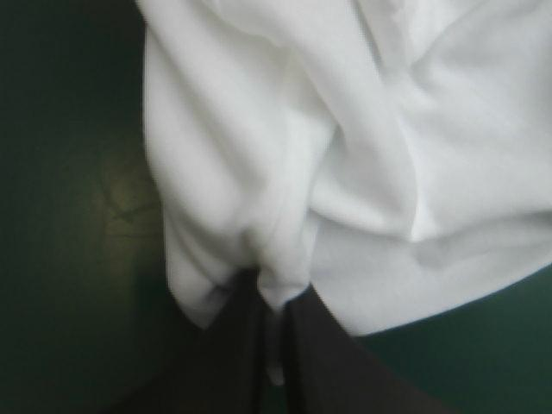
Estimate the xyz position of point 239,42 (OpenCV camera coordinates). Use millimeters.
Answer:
(-7, -32, 95)

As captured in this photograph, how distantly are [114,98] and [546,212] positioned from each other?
0.111 m

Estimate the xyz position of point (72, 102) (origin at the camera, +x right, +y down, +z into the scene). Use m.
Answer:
(-0.052, -0.022, 0.111)

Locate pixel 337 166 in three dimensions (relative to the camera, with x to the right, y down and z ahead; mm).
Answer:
(15, -4, 99)

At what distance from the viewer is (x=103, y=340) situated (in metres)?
0.119

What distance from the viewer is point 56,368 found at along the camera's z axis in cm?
12.1

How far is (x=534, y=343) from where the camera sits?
11.4 cm

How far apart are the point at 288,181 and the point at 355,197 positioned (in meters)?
0.018

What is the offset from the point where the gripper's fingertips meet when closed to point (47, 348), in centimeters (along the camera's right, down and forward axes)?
(-6.4, 1.4, 0.1)

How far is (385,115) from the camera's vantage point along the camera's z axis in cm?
9.4

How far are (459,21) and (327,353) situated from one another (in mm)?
78

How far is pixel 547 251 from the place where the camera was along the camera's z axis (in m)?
0.110

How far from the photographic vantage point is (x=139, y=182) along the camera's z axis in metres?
0.113

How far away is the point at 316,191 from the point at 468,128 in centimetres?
3.8

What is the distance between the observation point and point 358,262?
0.348 ft

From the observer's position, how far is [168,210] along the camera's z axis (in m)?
0.100

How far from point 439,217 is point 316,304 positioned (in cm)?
3.6

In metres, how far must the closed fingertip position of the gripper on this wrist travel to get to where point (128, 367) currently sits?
0.046

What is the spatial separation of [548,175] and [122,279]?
0.358 ft

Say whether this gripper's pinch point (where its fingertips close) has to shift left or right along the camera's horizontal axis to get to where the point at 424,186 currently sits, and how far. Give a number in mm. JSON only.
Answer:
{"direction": "right", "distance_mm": 34}

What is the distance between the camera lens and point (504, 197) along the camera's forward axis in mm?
99
